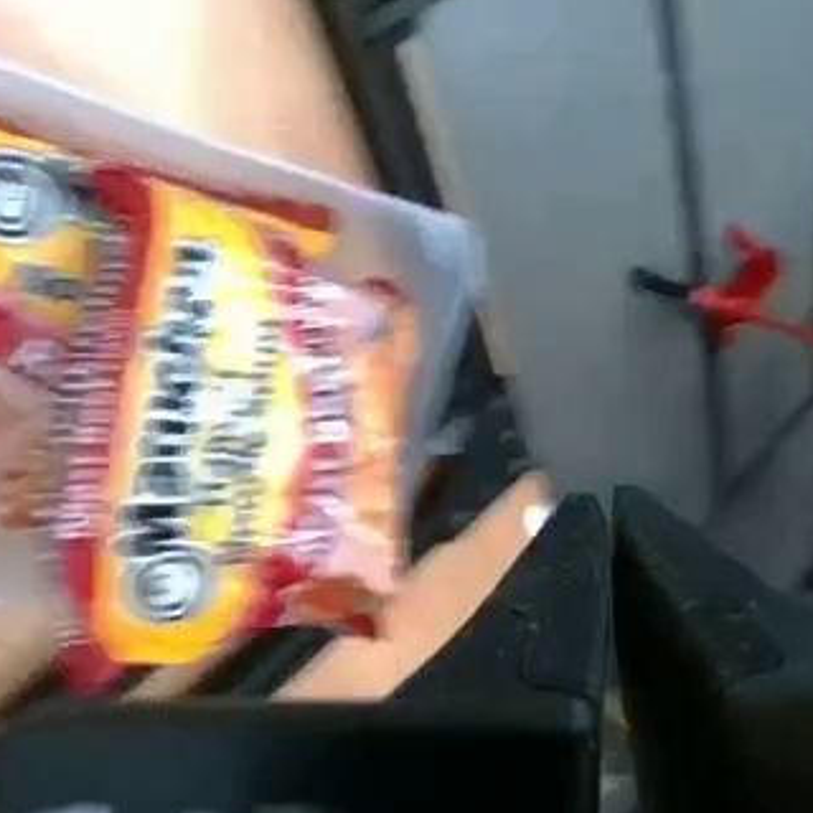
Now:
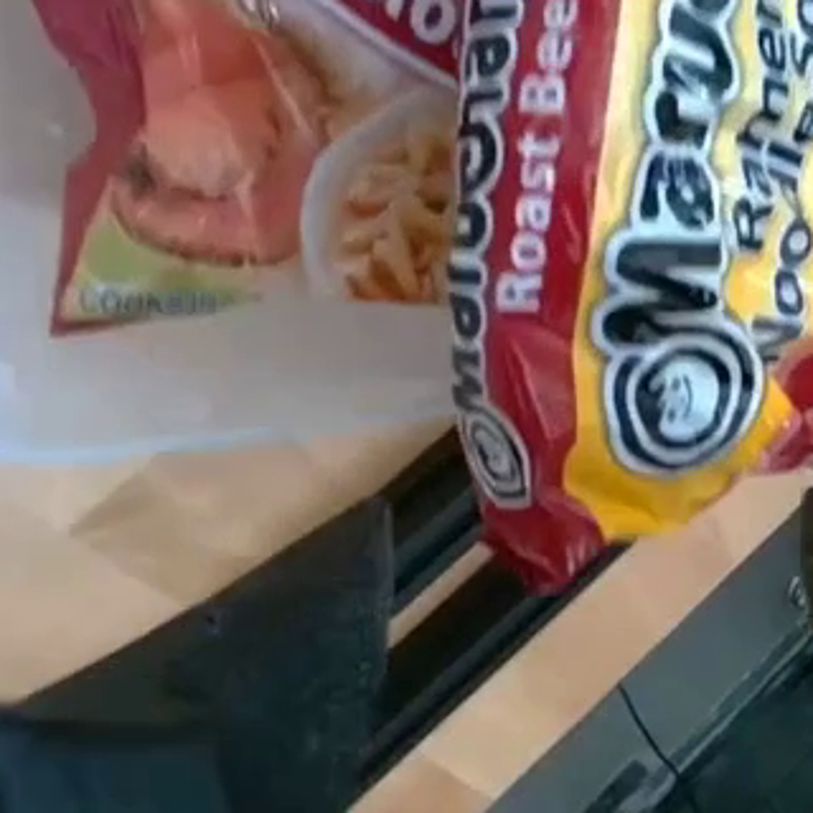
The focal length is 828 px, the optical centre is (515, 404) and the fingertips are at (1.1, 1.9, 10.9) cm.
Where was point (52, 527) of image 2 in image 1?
out of view
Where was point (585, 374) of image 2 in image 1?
[103, 571]
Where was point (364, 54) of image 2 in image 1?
[19, 394]
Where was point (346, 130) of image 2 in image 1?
[6, 433]
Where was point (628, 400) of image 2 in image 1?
[129, 585]
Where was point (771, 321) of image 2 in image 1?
[230, 541]
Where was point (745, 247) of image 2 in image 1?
[208, 504]
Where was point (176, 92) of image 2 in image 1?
out of view
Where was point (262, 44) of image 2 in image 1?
out of view
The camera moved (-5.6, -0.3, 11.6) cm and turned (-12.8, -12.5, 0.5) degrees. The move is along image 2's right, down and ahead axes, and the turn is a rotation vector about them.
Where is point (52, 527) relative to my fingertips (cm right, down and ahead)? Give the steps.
Match in image 1: out of view, so can't triangulate
Depth ≈ 17.0 cm
Right of the camera = (x - centre x) · depth / focal length = (52 - 515) · 17.0 / 828 = -9.5 cm
Down from the camera = (y - centre y) · depth / focal length = (527 - 404) · 17.0 / 828 = 2.5 cm
From the fingertips = (right, down, depth) - fingertips = (-9.5, 2.5, 17.0) - (1.1, 1.9, 10.9) = (-10.6, 0.6, 6.1) cm
Would closing now pinch that exact spot? no
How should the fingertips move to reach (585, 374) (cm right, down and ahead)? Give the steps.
Match in image 1: (103, 571)
Lens distortion: small
With the camera's turn undone = (103, 571) rotated by (12.8, 12.5, -0.5) degrees = (316, 380)
Shift in x = 316 - 585 = -269 px
Pixels from centre = 316 - 515 = -199 px
Depth = (focal length · move right - pixels from centre · move ahead) / shift = (828 · (-5.6) - (-199) · 11.6) / (-269) = (-4636.8 - (-2308.4)) / (-269) = -2328.4 / (-269) = 8.7 cm
Right of the camera = (x - centre x) · depth / focal length = (585 - 515) · 8.7 / 828 = 0.7 cm
Down from the camera = (y - centre y) · depth / focal length = (374 - 404) · 8.7 / 828 = -0.3 cm
From the fingertips = (right, down, depth) - fingertips = (0.7, -0.3, 8.7) - (1.1, 1.9, 10.9) = (-0.4, -2.2, -2.2) cm
Would closing now pinch that exact spot? no
